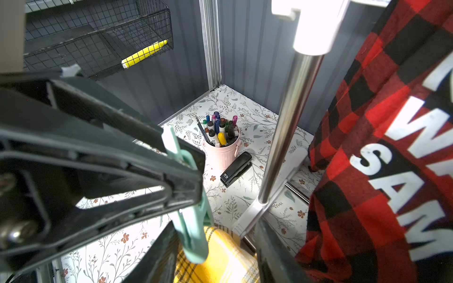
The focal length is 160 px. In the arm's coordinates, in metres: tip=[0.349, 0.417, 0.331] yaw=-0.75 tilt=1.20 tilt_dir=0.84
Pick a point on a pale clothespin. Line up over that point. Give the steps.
Pale clothespin: pixel (196, 240)
Where the gripper would land: (226, 264)
Offset right in the picture ≈ -0.011 m
Offset up in the picture ≈ -0.007 m (measured parallel to the ground, though from here the point appears above the landing spot)
Picture right, in the arm's axes = (cos(yaw), sin(yaw)) = (cos(-0.75), sin(-0.75)) = (0.732, -0.682)
Picture up, in the arm's axes = (-sin(yaw), cos(yaw)) = (0.682, 0.732)
Move = offset right × picture right + offset up × picture up = -0.011 × (0.732, -0.682) + (-0.007) × (0.682, 0.732) = (-0.013, 0.002) m
Target = tip + move = (0.349, 0.417) + (-0.013, 0.002) = (0.336, 0.419) m
Distance to move = √((-0.013)² + 0.002²) = 0.013 m
Already lined up (within 0.02 m)? 0.013 < 0.02, so yes
